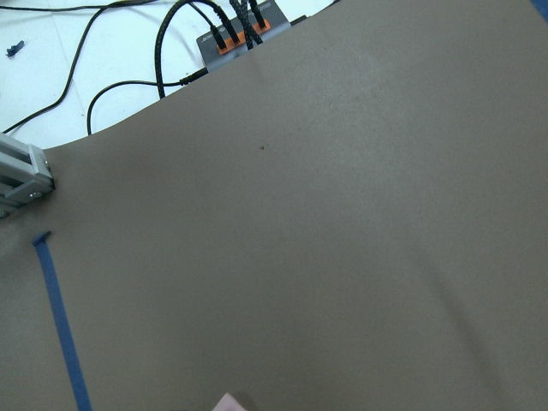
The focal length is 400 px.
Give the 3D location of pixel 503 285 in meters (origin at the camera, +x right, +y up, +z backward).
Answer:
(0.137, -0.049, -0.237)

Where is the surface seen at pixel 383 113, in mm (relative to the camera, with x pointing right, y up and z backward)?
(76, 64, -278)

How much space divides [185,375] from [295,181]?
0.15 metres

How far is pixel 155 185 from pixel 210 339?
0.12 m

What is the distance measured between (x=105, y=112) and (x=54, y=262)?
0.21 meters

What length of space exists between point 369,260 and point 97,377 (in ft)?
0.67

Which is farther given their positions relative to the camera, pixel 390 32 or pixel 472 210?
pixel 390 32

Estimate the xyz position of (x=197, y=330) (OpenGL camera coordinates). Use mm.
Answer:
(-52, -85, -268)

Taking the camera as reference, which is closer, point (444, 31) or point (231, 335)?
point (231, 335)

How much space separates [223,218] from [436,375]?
0.17 metres

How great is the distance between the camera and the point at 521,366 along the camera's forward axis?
8.89 inches

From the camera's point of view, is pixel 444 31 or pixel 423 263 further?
pixel 444 31

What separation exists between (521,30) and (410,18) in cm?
7.4

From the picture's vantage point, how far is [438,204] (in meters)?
0.26

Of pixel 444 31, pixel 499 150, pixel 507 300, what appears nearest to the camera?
pixel 507 300

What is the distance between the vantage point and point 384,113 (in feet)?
0.91

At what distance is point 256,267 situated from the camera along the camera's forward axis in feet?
0.88

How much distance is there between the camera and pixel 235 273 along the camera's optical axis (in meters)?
0.27

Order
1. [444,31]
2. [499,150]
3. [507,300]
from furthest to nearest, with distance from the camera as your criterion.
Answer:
[444,31]
[499,150]
[507,300]

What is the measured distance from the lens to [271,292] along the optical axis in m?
0.26

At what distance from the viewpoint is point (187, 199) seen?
0.29m

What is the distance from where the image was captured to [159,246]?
0.29 metres

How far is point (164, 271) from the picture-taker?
282 mm
